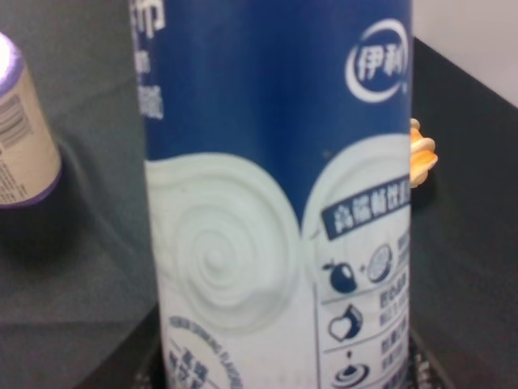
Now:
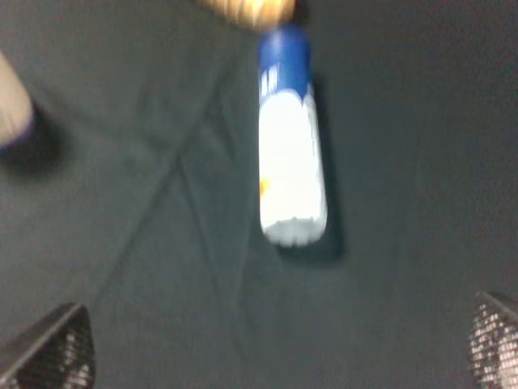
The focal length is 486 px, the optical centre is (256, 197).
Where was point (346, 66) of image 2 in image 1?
[464, 274]
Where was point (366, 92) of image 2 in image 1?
[480, 327]
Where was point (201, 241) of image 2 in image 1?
out of view
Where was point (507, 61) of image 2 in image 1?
out of view
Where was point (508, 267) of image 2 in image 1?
out of view
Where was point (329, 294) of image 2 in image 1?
out of view
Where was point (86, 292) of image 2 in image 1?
out of view
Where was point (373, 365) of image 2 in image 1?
out of view
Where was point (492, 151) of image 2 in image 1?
out of view
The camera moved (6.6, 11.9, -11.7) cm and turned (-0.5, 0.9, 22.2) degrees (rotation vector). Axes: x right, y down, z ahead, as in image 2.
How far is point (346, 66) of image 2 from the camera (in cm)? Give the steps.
Same point in image 1: (464, 274)
Lens distortion: small
With the camera's turn undone = (464, 274) rotated by (0.5, -0.9, -22.2) degrees = (468, 187)
Shift in x = 468 - 346 = 122 px
Pixels from centre = 468 - 256 = 212 px
Depth = (focal length * move right - pixels from centre * move ahead) / shift = (486 * 6.6 - 212 * (-11.7)) / 122 = (3207.6 - (-2480.4)) / 122 = 5688 / 122 = 46.6 cm
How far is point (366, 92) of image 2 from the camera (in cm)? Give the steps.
Same point in image 1: (480, 327)
Lens distortion: small
With the camera's turn undone = (480, 327) rotated by (0.5, -0.9, -22.2) degrees = (502, 230)
Shift in y = 230 - 92 = 138 px
Pixels from centre = 230 - 197 = 33 px
Depth = (focal length * move down - pixels from centre * move ahead) / shift = (486 * 11.9 - 33 * (-11.7)) / 138 = (5783.4 - (-386.1)) / 138 = 6169.5 / 138 = 44.7 cm
